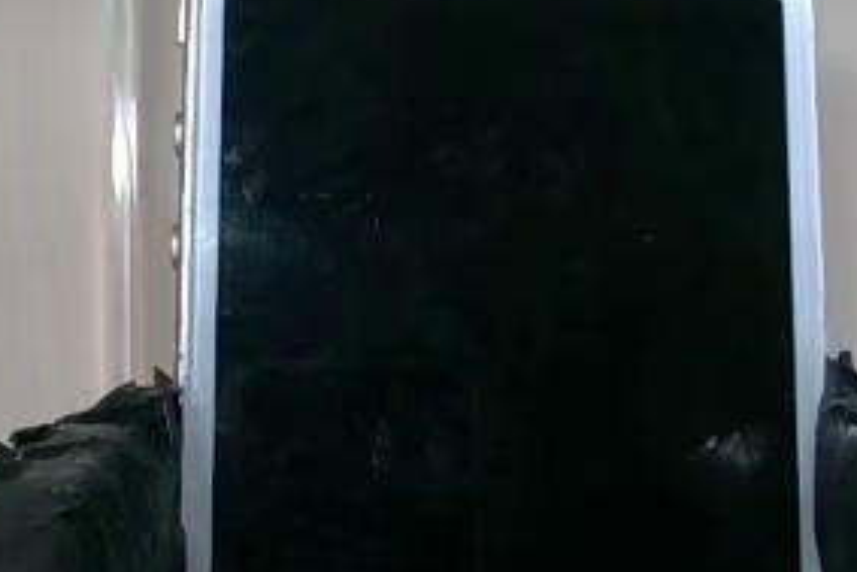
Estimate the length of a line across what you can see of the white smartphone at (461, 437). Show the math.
Real size ≈ 5.2 cm
Edges: (186, 437), (816, 437)
Size in pixels = 816 − 186 = 630 px
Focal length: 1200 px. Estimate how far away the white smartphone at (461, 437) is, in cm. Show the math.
Distance = focal length × real size / size in pixels = 1200 × 5.2 / 630 = 9.9 cm
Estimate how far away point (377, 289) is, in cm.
10.0
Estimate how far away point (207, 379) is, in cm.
9.8
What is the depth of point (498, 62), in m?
0.10
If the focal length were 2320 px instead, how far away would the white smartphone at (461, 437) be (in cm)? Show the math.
Distance = focal length × real size / size in pixels = 2320 × 5.2 / 630 = 19.1 cm
